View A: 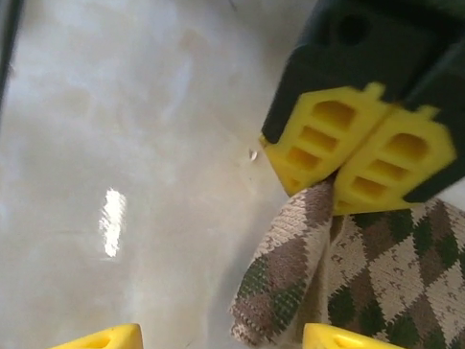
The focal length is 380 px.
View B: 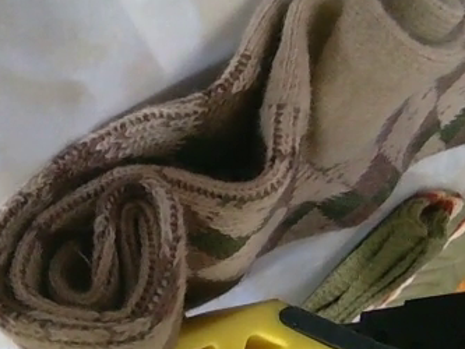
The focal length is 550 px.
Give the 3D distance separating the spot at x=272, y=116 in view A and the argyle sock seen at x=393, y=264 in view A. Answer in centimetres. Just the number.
9
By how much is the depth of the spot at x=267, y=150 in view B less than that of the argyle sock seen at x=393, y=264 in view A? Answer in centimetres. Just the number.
4
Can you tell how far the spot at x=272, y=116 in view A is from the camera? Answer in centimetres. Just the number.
10
